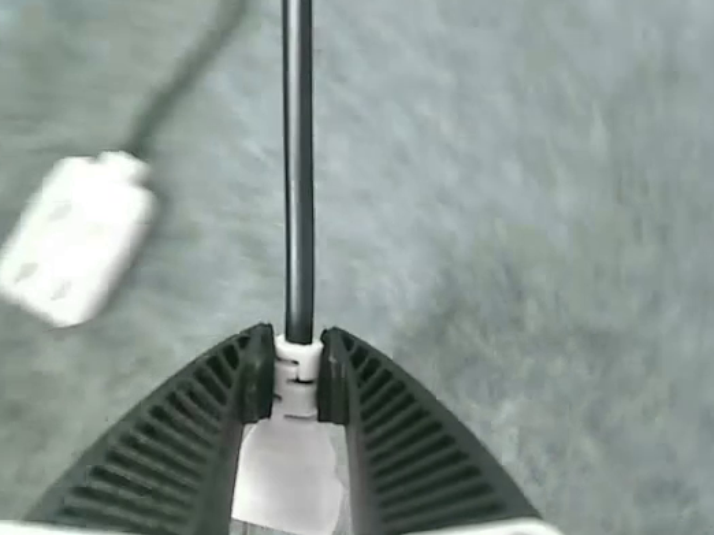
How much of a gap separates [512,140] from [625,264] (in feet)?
0.195

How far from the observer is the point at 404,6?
0.221 metres

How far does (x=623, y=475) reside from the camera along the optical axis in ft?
0.714

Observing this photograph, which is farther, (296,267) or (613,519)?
(613,519)

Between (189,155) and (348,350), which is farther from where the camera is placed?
(189,155)

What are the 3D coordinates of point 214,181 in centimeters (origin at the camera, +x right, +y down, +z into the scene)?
(-5.0, -3.0, 21.3)

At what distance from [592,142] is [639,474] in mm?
116

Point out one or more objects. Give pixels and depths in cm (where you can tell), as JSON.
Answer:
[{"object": "white plug", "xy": [287, 472], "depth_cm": 12.8}, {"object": "plug cord", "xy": [296, 123]}]

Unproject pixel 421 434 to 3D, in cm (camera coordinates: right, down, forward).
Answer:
(1.0, 2.6, 9.8)

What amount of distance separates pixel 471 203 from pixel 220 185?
3.47 inches

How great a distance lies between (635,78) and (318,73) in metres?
0.115

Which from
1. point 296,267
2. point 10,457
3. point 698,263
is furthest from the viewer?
point 698,263

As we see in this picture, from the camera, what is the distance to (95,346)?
207mm

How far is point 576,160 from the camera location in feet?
0.729

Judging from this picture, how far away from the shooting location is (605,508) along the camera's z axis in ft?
0.711

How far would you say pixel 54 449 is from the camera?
0.204m

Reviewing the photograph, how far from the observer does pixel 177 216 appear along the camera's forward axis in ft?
0.692

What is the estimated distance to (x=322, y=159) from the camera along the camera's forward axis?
216 mm
